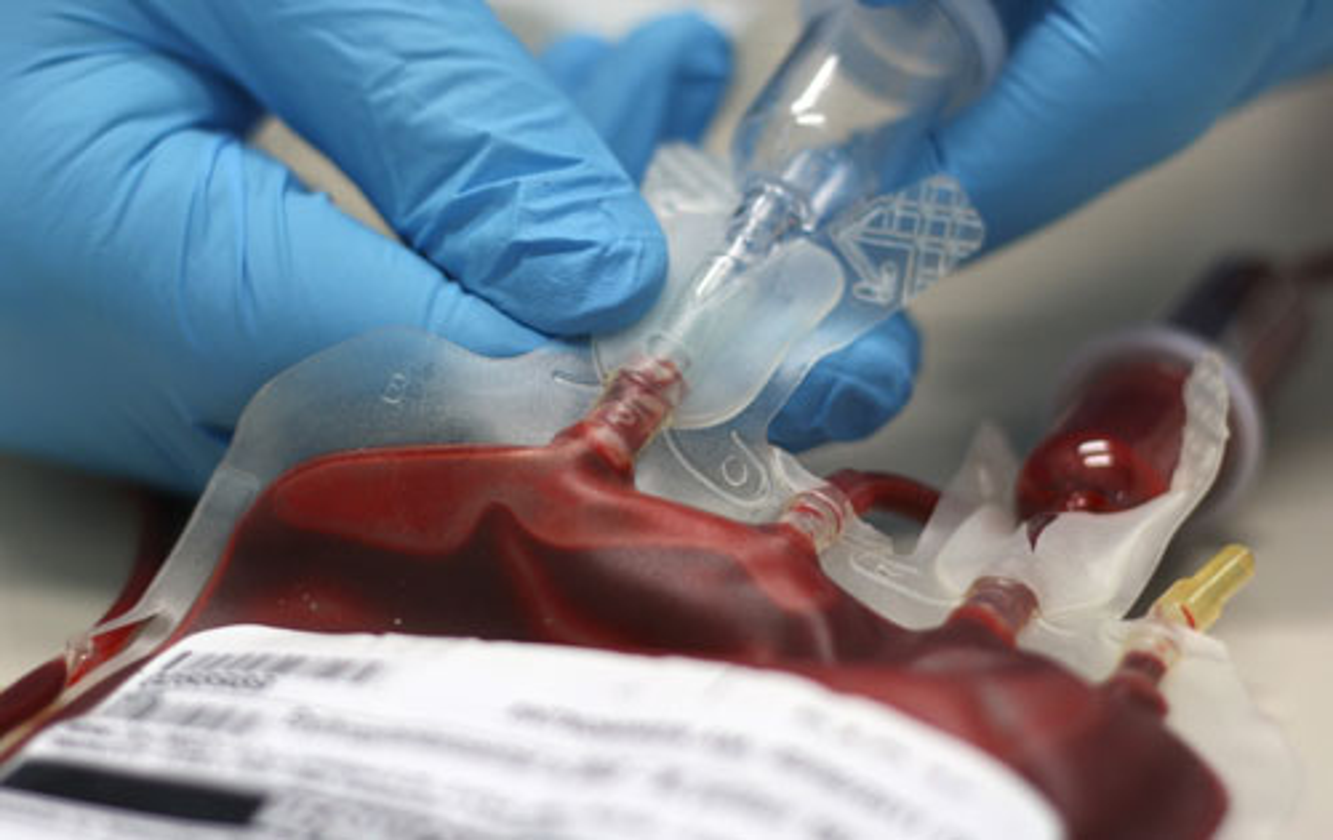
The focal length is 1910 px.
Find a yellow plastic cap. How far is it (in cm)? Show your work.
Position in the image: (1206, 590)
Opposite edges: (1166, 620), (1251, 553)
Apparent size = √((1251 - 1166)² + (620 - 553)²) = 108 px
True size ≈ 1.4 cm
Depth = focal length × true size / apparent size = 1910 × 1.4 / 108 = 24.8 cm
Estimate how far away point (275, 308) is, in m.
0.281
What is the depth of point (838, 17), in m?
0.321
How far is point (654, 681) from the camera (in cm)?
21.9
